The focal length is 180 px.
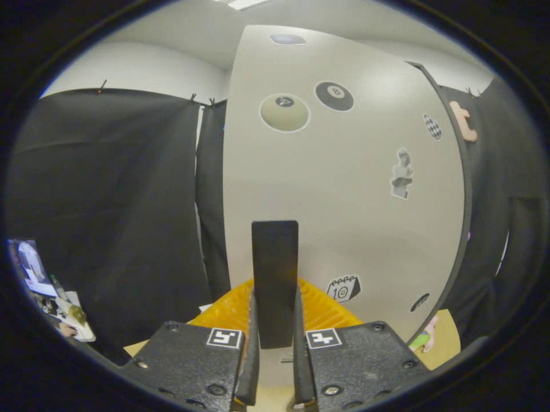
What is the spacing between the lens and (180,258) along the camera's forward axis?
2.834ft

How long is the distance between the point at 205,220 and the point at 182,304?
1.979 ft

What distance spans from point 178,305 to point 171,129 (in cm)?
115.5

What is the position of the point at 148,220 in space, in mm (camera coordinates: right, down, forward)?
(-630, 78, 756)

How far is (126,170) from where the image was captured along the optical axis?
66.6cm

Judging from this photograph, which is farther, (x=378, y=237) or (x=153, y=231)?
(x=153, y=231)

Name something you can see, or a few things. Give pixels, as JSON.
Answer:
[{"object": "black eight-ball sticker", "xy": [334, 95]}, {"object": "pale ball sticker", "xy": [285, 112]}, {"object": "small calendar sticker", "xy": [343, 288]}, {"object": "shoe cabinet door", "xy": [344, 189]}]

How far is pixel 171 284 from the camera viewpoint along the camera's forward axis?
80.3cm

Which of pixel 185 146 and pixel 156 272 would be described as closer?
pixel 156 272

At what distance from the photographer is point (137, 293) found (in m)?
0.650

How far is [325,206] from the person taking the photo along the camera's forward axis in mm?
182

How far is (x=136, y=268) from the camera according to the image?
0.682 meters

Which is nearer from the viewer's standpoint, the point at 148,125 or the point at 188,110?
the point at 148,125

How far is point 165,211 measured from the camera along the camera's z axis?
826 mm

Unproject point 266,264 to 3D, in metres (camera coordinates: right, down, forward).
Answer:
(-0.006, 0.047, 0.126)

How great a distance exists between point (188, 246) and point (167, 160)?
1.798 ft

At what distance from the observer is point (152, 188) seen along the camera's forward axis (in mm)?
774

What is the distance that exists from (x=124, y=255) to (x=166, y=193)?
1.455 ft
